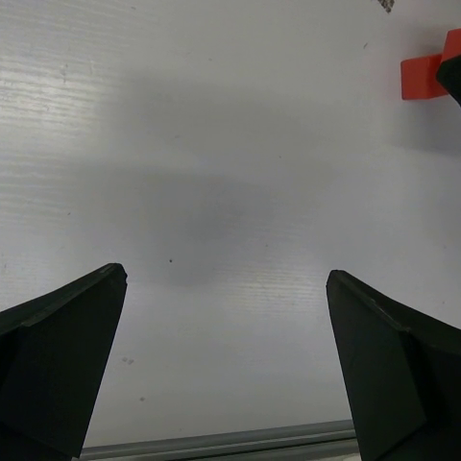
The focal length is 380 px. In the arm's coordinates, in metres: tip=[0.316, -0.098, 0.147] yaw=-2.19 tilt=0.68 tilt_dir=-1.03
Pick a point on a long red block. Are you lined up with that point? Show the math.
Long red block: pixel (419, 84)
Where the gripper would land if lowered vertically: (174, 210)
Gap right in the image ≈ 0.185 m
Gap up in the image ≈ 0.092 m
Image right, in the arm's axes = (cos(yaw), sin(yaw)) = (cos(-2.19), sin(-2.19)) = (-0.580, -0.814)
Image up, in the arm's axes = (-sin(yaw), cos(yaw)) = (0.814, -0.580)
Move = gap right × image right + gap up × image up = 0.185 × (-0.580, -0.814) + 0.092 × (0.814, -0.580) = (-0.032, -0.204) m
New position = tip + move = (0.316, -0.098) + (-0.032, -0.204) = (0.284, -0.302) m
Length of the move = √((-0.032)² + (-0.204)²) = 0.206 m
Lined up (within 0.02 m)? 0.206 ≥ 0.02, so no
